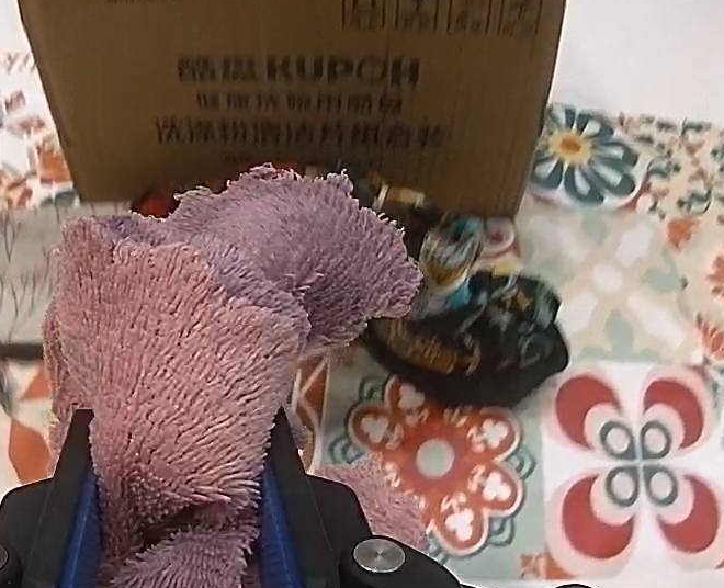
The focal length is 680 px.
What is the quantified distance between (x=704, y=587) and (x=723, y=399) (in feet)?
0.294

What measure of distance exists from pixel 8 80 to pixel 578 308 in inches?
15.64

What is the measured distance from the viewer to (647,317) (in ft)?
1.024

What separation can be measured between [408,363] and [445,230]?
0.060 m

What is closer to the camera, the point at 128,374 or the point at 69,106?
the point at 128,374

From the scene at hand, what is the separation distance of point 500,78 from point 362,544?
9.19 inches

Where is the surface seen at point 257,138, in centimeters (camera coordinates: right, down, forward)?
(-4.6, -7.0, 29.7)

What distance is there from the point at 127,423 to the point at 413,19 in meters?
0.208

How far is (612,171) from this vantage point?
1.232 feet

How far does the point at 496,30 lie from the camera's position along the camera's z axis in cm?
25.5

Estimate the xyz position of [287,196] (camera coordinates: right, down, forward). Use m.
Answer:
(-0.015, -0.019, 0.133)

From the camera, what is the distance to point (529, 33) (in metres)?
0.256

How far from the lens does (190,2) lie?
24.0 centimetres

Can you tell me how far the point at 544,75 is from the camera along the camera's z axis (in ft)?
0.895

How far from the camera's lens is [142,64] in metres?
0.261

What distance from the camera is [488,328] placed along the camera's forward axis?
25.7 cm

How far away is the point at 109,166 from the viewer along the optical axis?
307 mm

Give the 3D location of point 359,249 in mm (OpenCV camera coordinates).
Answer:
(0, -9, 134)

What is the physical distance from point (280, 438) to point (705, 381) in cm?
25.9

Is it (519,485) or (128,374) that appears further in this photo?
(519,485)

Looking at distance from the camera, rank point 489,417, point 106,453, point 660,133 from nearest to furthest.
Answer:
point 106,453 → point 489,417 → point 660,133

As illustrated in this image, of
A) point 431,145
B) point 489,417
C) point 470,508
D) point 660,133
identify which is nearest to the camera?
point 470,508

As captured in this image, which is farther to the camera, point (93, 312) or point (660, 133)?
point (660, 133)
